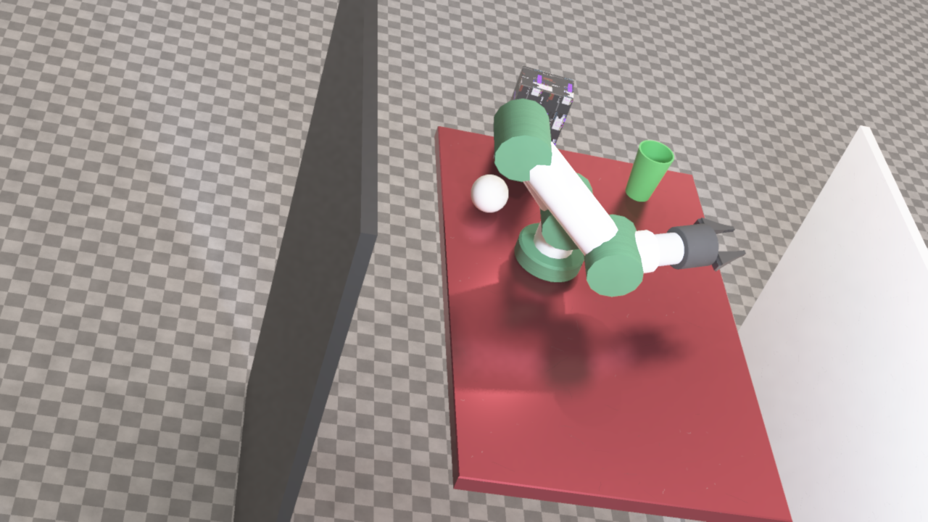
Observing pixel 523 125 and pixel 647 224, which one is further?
pixel 647 224

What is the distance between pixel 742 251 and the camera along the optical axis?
2171 millimetres

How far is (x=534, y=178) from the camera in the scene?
202.3cm

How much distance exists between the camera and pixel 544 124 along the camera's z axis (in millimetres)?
2022

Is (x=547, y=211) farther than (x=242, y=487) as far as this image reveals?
No

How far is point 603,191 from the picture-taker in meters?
2.407

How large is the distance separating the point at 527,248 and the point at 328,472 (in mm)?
889

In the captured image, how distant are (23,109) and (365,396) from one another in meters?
1.261

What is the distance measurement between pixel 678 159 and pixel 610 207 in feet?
5.800

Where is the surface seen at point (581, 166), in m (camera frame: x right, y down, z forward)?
(0.227, -0.182, 2.447)

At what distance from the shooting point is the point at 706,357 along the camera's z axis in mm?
2138

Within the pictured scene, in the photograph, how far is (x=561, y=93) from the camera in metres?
2.278

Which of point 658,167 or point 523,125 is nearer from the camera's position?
point 523,125

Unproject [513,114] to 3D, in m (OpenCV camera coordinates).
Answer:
(0.079, -0.233, 2.019)

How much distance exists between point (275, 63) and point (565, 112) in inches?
69.82

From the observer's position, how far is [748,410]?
6.790 ft

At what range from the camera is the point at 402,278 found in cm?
331.3
